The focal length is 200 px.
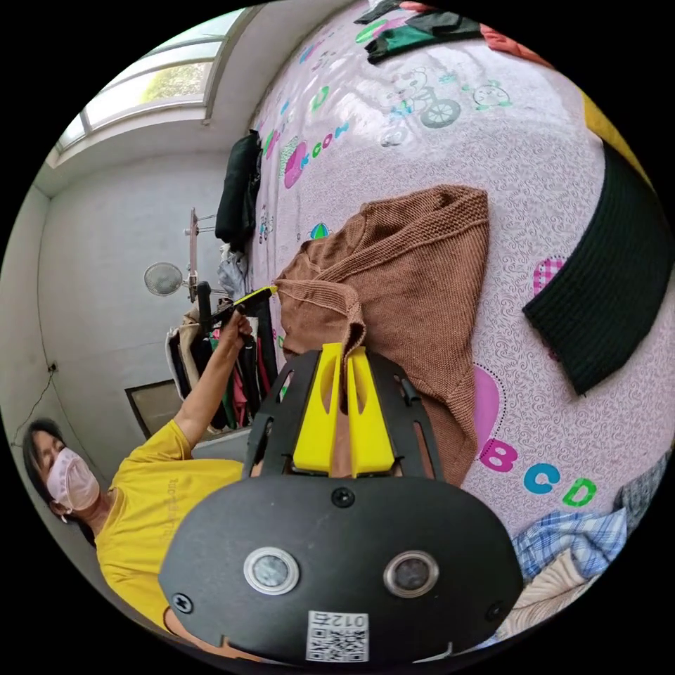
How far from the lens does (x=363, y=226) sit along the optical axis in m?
0.282

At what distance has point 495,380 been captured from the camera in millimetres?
180

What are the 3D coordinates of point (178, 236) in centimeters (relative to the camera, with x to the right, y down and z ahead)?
(-188.9, -127.6, 166.3)

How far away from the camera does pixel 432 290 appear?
0.719ft

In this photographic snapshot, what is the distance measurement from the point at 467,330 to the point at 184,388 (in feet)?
4.795

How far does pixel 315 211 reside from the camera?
0.423 metres

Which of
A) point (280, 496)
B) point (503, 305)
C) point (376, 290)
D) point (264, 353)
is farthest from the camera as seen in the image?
point (264, 353)

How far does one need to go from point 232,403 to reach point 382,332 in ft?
2.747

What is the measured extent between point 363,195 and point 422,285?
0.698 feet

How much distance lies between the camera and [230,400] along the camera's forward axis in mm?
824

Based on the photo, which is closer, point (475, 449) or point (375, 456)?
point (375, 456)

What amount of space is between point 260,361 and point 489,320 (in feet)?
2.938

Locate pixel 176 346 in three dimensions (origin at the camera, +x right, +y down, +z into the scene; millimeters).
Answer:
(-1002, 13, 979)

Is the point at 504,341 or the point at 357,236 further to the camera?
the point at 357,236

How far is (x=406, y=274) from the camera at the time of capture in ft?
0.793

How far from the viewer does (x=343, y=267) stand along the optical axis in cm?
33.5

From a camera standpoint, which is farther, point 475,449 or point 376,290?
point 376,290

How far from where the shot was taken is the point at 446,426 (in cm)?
23.1

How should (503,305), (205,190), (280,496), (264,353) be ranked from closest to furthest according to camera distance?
(280,496) → (503,305) → (264,353) → (205,190)

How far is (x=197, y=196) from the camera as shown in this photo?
161.7cm

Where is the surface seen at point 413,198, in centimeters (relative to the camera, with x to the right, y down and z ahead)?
(10.1, -19.4, 20.8)

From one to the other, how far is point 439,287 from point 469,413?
0.150 metres

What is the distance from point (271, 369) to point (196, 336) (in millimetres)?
382
